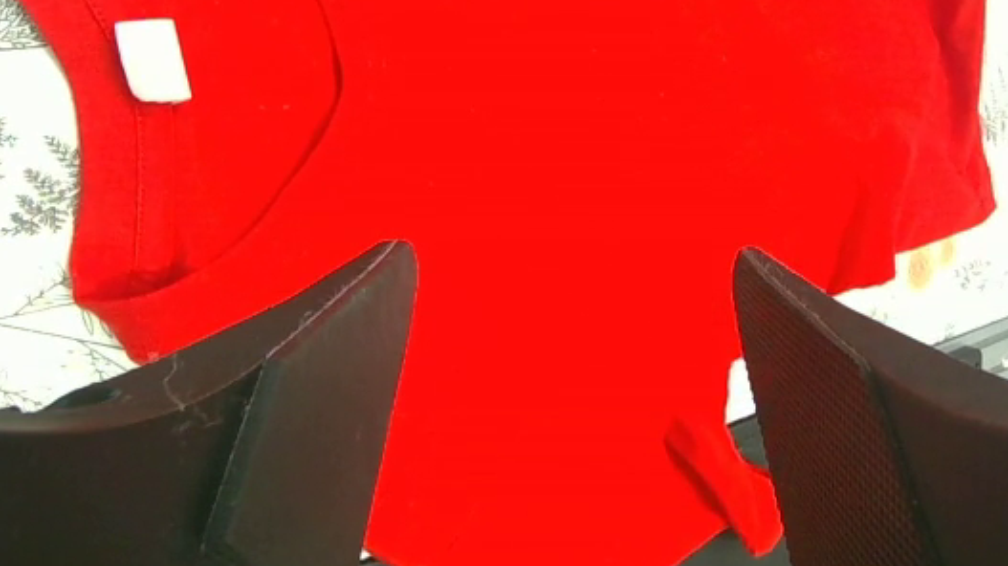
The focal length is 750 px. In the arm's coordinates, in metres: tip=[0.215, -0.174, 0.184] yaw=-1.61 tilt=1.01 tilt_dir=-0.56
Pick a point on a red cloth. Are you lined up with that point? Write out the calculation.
Red cloth: at (582, 2)
Going straight down, the gripper lands at: (301, 202)
Error right in the image ≈ 0.129 m
Error up in the image ≈ 0.087 m
Image right, in the arm's axes = (cos(yaw), sin(yaw)) = (cos(-1.61), sin(-1.61)) = (-0.039, -0.999)
Image up, in the arm's axes = (-sin(yaw), cos(yaw)) = (0.999, -0.039)
Move = error right × image right + error up × image up = 0.129 × (-0.039, -0.999) + 0.087 × (0.999, -0.039) = (0.082, -0.132) m
New position = tip + move = (0.215, -0.174) + (0.082, -0.132) = (0.297, -0.306) m
Length of the move = √(0.082² + (-0.132)²) = 0.155 m
Lined up (within 0.02 m)? 0.155 ≥ 0.02, so no
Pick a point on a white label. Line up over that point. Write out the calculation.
White label: at (150, 46)
Going straight down, the gripper lands at: (301, 202)
Error right in the image ≈ -0.050 m
Error up in the image ≈ 0.053 m
Image right, in the arm's axes = (cos(yaw), sin(yaw)) = (cos(-1.61), sin(-1.61)) = (-0.039, -0.999)
Image up, in the arm's axes = (-sin(yaw), cos(yaw)) = (0.999, -0.039)
Move = error right × image right + error up × image up = -0.050 × (-0.039, -0.999) + 0.053 × (0.999, -0.039) = (0.055, 0.048) m
New position = tip + move = (0.215, -0.174) + (0.055, 0.048) = (0.270, -0.126) m
Length of the move = √(0.055² + 0.048²) = 0.073 m
Lined up already (within 0.02 m)? 0.073 ≥ 0.02, so no
